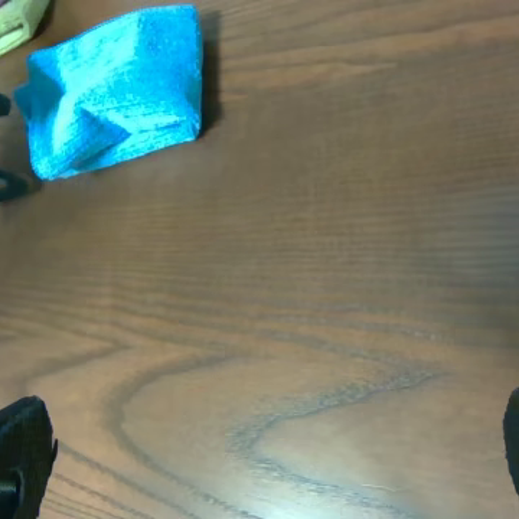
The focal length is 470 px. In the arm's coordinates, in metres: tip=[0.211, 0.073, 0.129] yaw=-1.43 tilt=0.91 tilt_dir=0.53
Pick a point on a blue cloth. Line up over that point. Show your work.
Blue cloth: at (108, 94)
Spot straight below the gripper: (406, 441)
Gap right in the image: about -0.166 m
Gap up in the image: about 0.221 m
Image right, in the arm's axes = (cos(yaw), sin(yaw)) = (cos(-1.43), sin(-1.43)) = (0.140, -0.990)
Image up, in the arm's axes = (-sin(yaw), cos(yaw)) = (0.990, 0.140)
Move = gap right * image right + gap up * image up = -0.166 * (0.140, -0.990) + 0.221 * (0.990, 0.140) = (0.196, 0.195) m
New position = tip + move = (0.211, 0.073) + (0.196, 0.195) = (0.407, 0.268) m
Length of the move = sqrt(0.196^2 + 0.195^2) = 0.276 m
Lined up before the move (within 0.02 m)? 0.276 >= 0.02, so no
